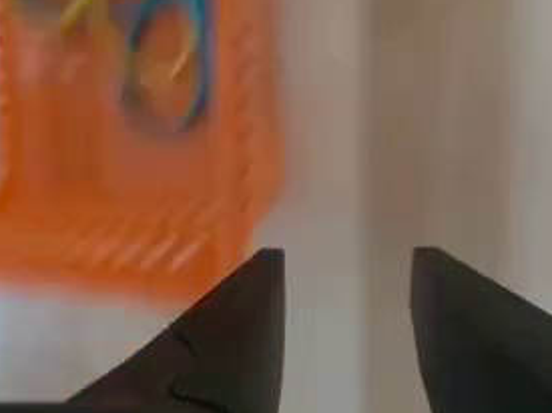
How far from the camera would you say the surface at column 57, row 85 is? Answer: 7.8 inches
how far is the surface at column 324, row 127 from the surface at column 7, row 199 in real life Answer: 3.9 inches
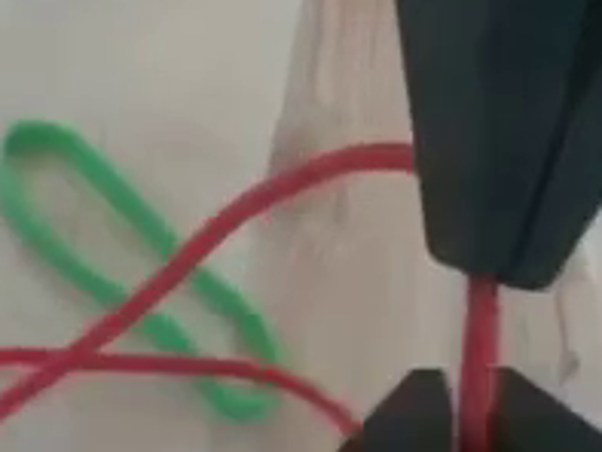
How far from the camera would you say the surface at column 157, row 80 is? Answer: 9.2 inches
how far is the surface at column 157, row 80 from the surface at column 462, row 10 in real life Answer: 6.1 inches
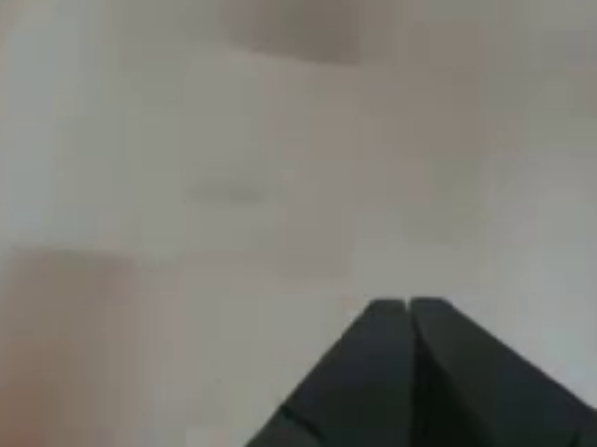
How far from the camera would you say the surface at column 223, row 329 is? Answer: 9.7 inches
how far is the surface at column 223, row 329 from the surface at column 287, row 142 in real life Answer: 2.3 inches
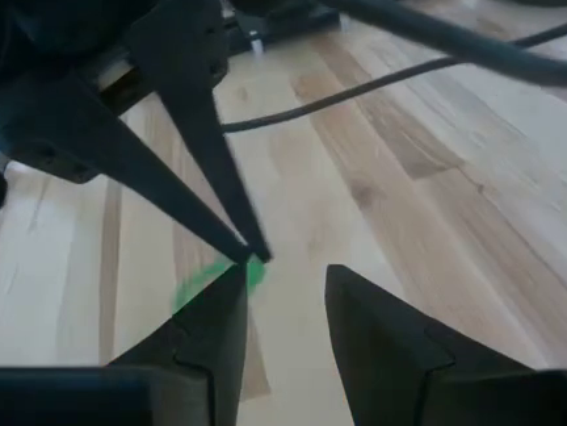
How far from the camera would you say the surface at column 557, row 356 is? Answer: 8.3 inches
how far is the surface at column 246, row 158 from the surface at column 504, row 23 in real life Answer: 11.5 inches
